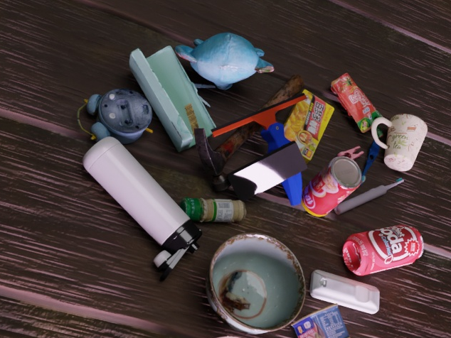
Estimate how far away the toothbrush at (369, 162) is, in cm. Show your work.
Edge pixels: (377, 144), (361, 183)
Physical span across the line of sight ≈ 8.6 cm
Apparent span = √((377 - 361)² + (183 - 144)²) = 42 px
Focal length ≈ 650 px
Depth = focal length · physical span / apparent span = 650 · 8.6 / 42 = 133.1 cm
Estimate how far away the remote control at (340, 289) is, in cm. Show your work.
Edge pixels: (310, 282), (379, 302)
Physical span across the line of sight ≈ 12.7 cm
Apparent span = √((379 - 310)² + (302 - 282)²) = 72 px
Depth = focal length · physical span / apparent span = 650 · 12.7 / 72 = 114.7 cm
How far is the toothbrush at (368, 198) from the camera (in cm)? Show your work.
Edge pixels: (333, 211), (404, 179)
Physical span across the line of sight ≈ 15.2 cm
Apparent span = √((404 - 333)² + (211 - 179)²) = 78 px
Depth = focal length · physical span / apparent span = 650 · 15.2 / 78 = 126.7 cm
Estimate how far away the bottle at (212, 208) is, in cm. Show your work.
Edge pixels: (180, 207), (246, 210)
Physical span across the line of sight ≈ 11.0 cm
Apparent span = √((246 - 180)² + (210 - 207)²) = 66 px
Depth = focal length · physical span / apparent span = 650 · 11.0 / 66 = 108.3 cm
